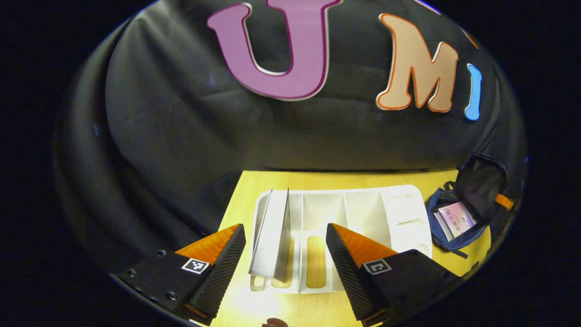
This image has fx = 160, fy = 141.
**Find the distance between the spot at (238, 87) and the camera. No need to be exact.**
Estimated at 14 inches.

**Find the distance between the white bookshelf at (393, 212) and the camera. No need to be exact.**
Estimated at 11 inches.

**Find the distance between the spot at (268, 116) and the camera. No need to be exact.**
Estimated at 17 inches.

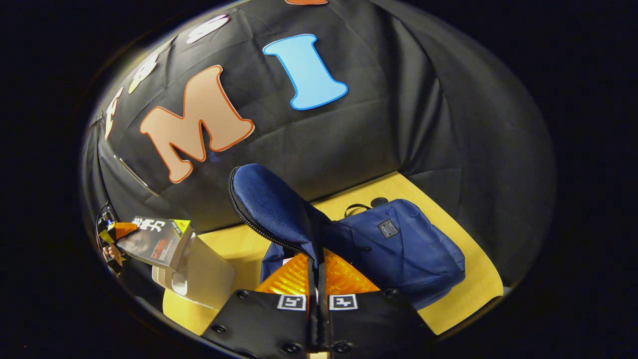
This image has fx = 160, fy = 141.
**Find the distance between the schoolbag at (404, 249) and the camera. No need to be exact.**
Estimated at 9 inches.

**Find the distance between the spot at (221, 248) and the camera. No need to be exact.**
Estimated at 19 inches.

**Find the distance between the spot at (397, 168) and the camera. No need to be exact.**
Estimated at 22 inches.

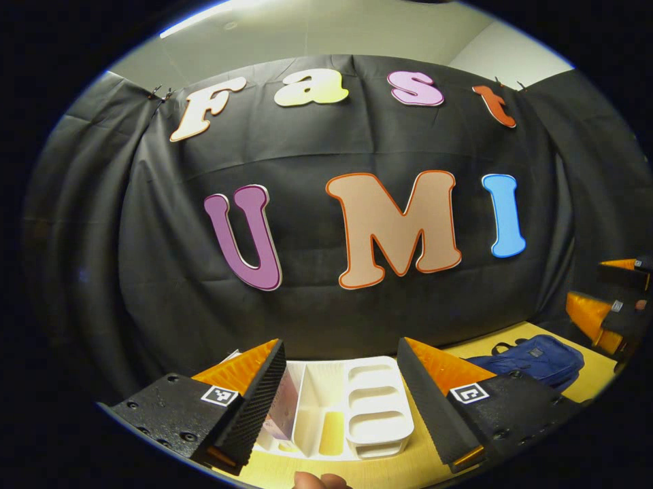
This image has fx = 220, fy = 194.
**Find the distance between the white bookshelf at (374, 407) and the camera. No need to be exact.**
Estimated at 10 inches.

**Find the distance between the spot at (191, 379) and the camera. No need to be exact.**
Estimated at 3 inches.

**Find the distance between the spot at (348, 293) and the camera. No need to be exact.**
Estimated at 23 inches.

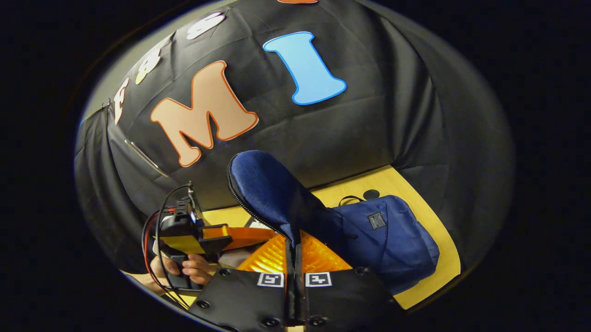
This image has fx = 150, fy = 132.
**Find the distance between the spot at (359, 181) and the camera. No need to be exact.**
Estimated at 20 inches.

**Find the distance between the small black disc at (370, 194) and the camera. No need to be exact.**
Estimated at 17 inches.

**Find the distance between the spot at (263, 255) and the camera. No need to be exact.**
Estimated at 4 inches.

